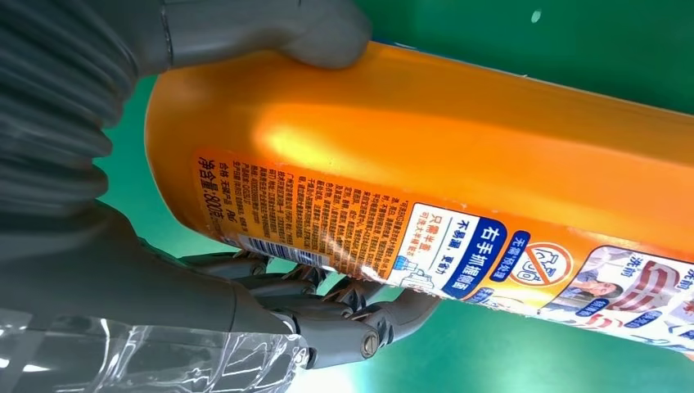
[request] Estimate how far from the lens the surface at <301, 110> is.
[reply] 9.9 cm
